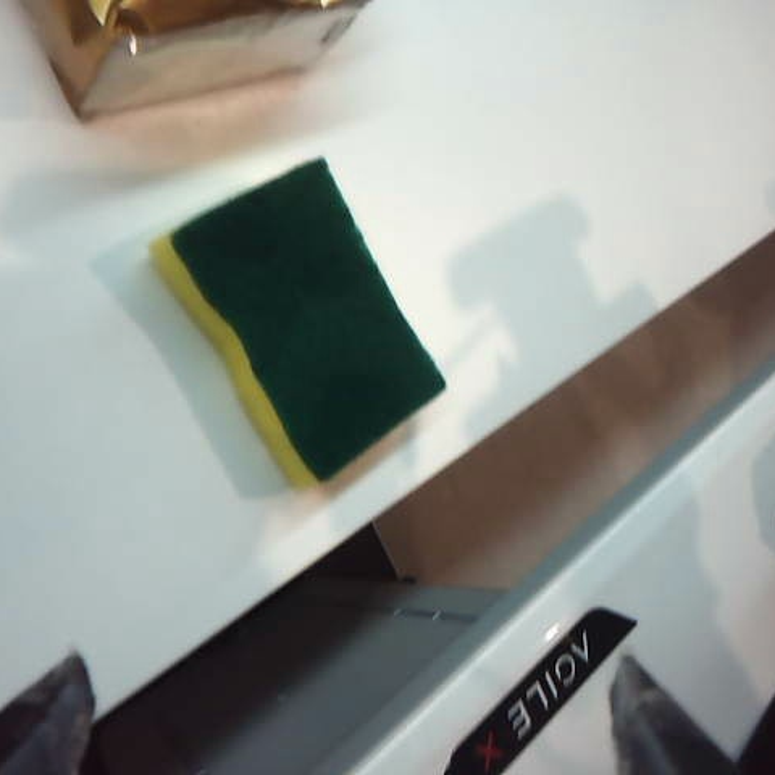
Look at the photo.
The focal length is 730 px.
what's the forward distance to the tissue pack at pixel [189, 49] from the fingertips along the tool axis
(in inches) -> 7.7 in
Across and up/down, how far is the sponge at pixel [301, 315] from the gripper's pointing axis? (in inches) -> left by 1.4 in and down by 1.0 in
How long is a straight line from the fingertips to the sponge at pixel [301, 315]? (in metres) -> 0.187 m
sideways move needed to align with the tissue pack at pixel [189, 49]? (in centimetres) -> left by 6.7 cm
